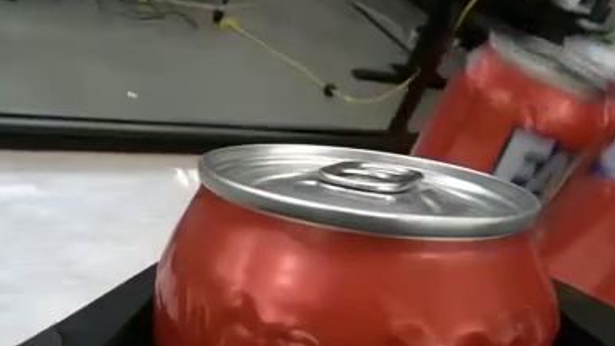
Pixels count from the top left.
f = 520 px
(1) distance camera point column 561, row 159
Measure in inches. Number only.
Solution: 8.5
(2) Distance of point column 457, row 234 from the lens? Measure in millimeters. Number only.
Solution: 69
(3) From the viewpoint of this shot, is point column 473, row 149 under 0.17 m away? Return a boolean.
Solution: False
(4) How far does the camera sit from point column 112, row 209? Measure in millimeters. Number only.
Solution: 313
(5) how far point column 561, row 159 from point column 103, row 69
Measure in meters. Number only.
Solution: 2.209
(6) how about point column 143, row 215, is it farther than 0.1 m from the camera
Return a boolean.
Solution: True
